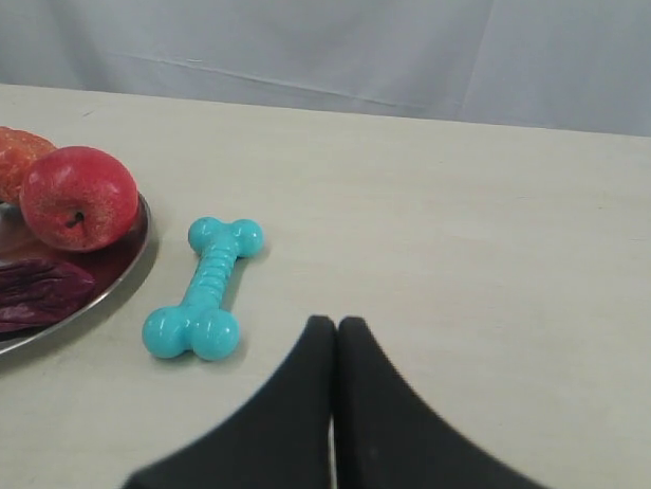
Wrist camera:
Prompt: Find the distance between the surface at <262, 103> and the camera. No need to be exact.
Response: approximately 44 in

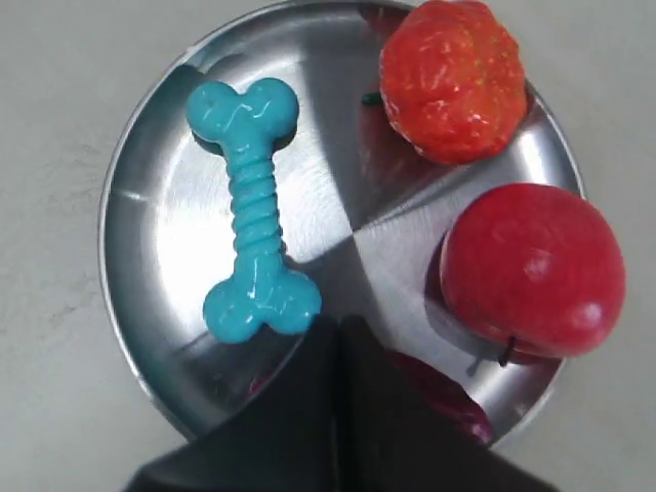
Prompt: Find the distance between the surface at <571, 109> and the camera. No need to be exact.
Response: approximately 12 in

